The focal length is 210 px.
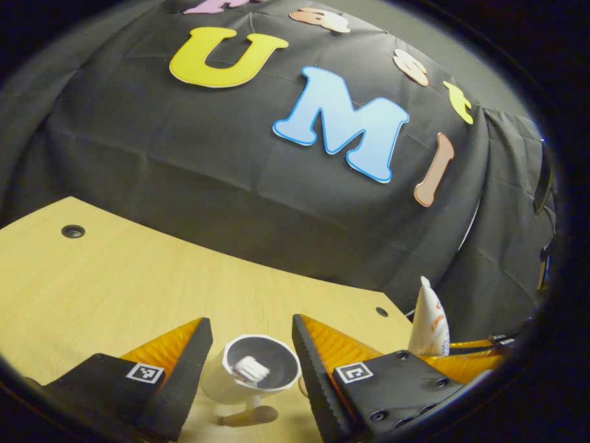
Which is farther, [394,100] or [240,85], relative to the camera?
[394,100]

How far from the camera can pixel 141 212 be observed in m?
0.457

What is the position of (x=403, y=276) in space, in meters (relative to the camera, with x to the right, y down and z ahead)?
(0.445, 0.238, 0.719)

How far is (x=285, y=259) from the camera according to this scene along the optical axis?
2.046 feet

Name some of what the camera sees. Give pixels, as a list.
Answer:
- toothbrush (251, 369)

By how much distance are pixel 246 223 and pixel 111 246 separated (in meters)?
0.357

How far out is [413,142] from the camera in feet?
2.023

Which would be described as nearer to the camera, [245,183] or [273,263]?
[245,183]

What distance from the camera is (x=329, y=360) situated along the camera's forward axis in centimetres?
7.9

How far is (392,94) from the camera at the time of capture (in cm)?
55.8

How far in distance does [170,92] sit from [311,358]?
0.670m

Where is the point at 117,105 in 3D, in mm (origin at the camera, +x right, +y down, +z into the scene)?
(-488, -408, 338)

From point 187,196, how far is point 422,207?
83.8cm

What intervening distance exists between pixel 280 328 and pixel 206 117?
0.591 m

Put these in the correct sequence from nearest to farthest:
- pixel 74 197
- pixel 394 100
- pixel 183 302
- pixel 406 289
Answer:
1. pixel 183 302
2. pixel 74 197
3. pixel 394 100
4. pixel 406 289

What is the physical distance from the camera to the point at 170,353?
0.068 m

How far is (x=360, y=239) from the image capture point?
68.3cm

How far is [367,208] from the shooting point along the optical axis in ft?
2.145
